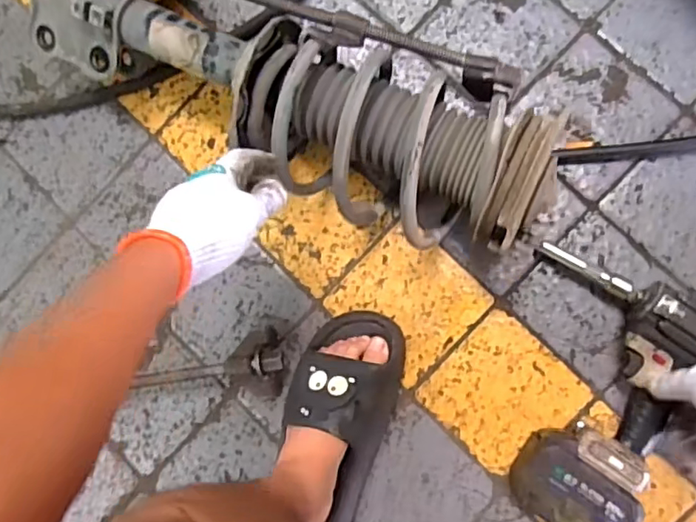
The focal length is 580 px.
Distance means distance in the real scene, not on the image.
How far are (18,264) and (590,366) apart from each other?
72.6cm

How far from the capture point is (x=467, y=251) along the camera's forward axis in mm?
675

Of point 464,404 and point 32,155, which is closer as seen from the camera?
point 464,404

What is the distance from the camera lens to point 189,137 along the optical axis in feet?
2.45

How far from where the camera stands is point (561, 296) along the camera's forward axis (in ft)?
2.13

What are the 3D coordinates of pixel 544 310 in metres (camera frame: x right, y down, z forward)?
(0.227, 0.057, 0.651)

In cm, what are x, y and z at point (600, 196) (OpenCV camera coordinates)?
(29.4, -7.5, 65.3)

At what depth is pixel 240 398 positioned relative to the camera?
710 mm

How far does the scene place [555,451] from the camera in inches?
22.44

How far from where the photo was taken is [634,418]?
0.58 metres

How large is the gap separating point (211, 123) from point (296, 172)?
5.16 inches

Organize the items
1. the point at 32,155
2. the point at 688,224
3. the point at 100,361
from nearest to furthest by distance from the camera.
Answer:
1. the point at 100,361
2. the point at 688,224
3. the point at 32,155

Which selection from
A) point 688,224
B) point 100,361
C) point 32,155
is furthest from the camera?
point 32,155

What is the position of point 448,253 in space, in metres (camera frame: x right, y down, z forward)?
(0.120, -0.009, 0.679)

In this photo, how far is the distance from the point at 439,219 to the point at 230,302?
0.903 feet

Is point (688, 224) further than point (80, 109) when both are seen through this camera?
No

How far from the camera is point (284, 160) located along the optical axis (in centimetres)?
57.1

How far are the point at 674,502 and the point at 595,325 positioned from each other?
0.21 m

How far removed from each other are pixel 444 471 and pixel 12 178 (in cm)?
66.1

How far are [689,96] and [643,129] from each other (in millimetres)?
65

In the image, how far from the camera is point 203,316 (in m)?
0.72

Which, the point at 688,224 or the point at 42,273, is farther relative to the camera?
the point at 42,273

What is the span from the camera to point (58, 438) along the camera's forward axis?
29.2 cm
